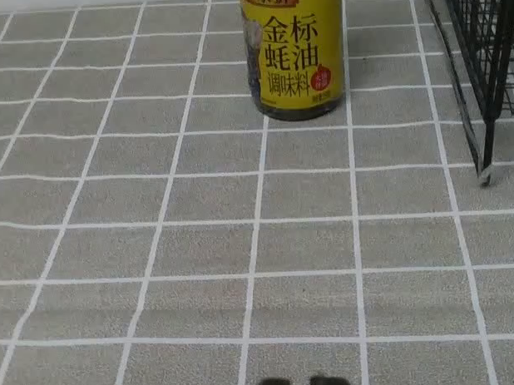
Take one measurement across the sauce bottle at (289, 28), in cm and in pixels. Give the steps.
Physical size: about 5.5 cm
Edge pixels: (244, 30), (343, 27)
Size in the image = sqrt((343 - 244)^2 + (30 - 27)^2) = 99 px
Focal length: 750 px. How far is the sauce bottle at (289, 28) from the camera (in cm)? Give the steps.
Depth = focal length * physical size / size in the image = 750 * 5.5 / 99 = 41.7 cm
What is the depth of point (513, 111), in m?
0.426
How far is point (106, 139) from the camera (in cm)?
43.2
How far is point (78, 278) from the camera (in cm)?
34.8
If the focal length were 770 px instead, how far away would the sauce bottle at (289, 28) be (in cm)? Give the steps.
Depth = focal length * physical size / size in the image = 770 * 5.5 / 99 = 42.8 cm
